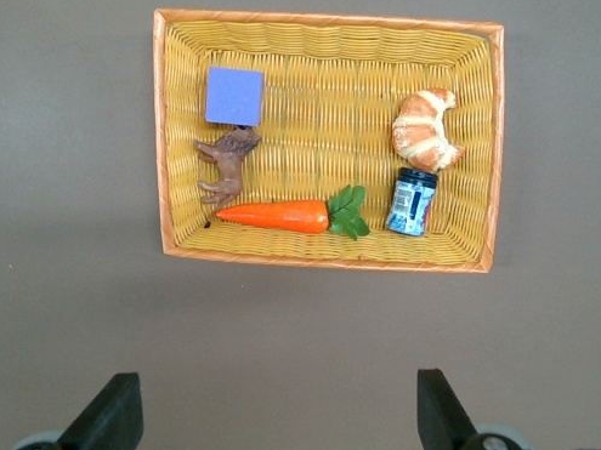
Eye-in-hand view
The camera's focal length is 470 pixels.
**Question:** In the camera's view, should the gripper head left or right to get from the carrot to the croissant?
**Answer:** right

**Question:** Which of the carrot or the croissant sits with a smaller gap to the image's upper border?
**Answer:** the croissant

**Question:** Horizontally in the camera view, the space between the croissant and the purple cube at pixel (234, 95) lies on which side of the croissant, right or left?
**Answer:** left

